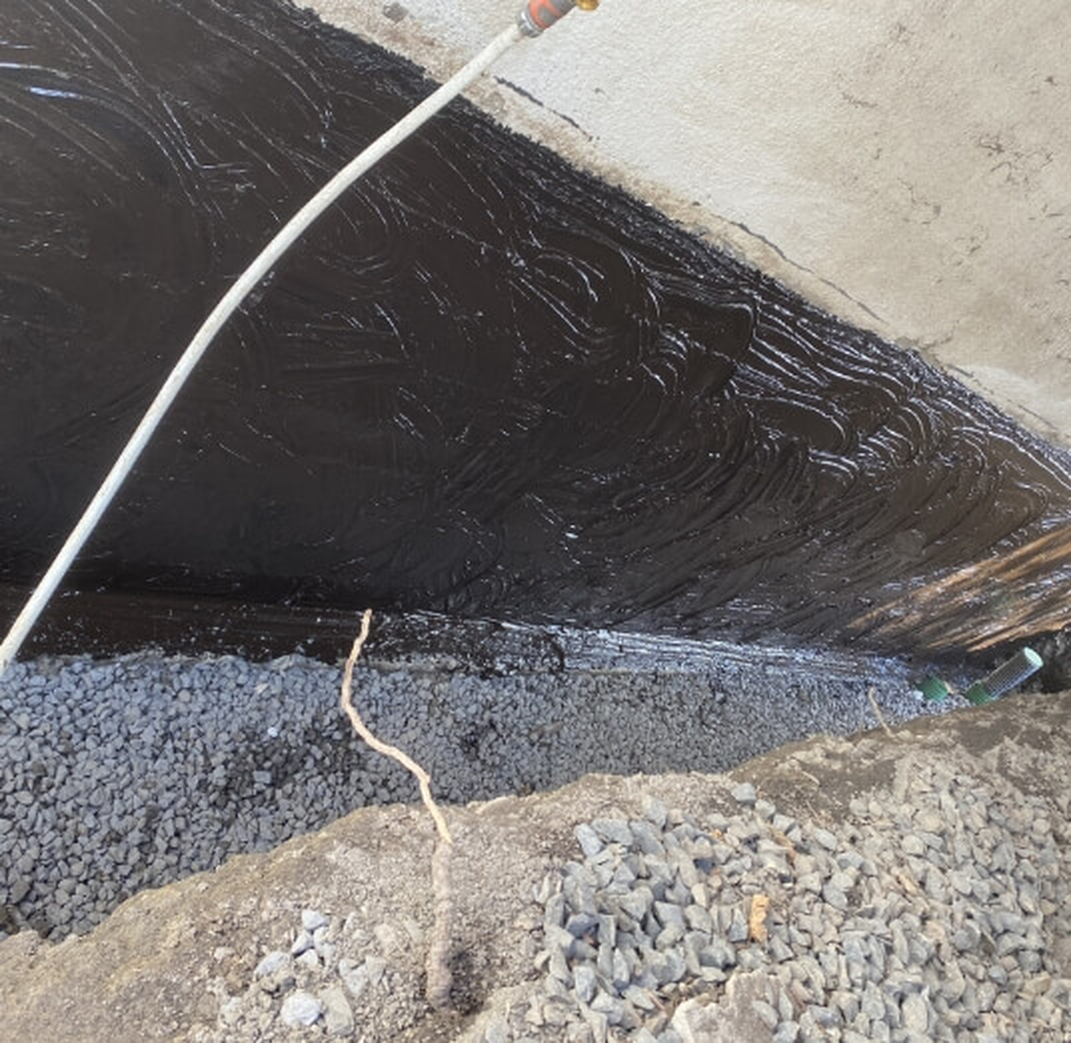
Q: How far is the thin white root at (442,830) from me, looking through this camera, in m?
A: roughly 1.67 metres
Q: How far is pixel (720,212) from me, looking through this camera, in m?
A: roughly 2.04 metres
Q: How far is pixel (482,824) from me, looking through this camera, in m?
A: roughly 1.80 metres
Q: How far is pixel (174,270) from me, looking through this camera, in m?
A: roughly 1.94 metres
Q: How far is pixel (118,244) from me, looking through this camera, in m?
A: roughly 1.90 metres
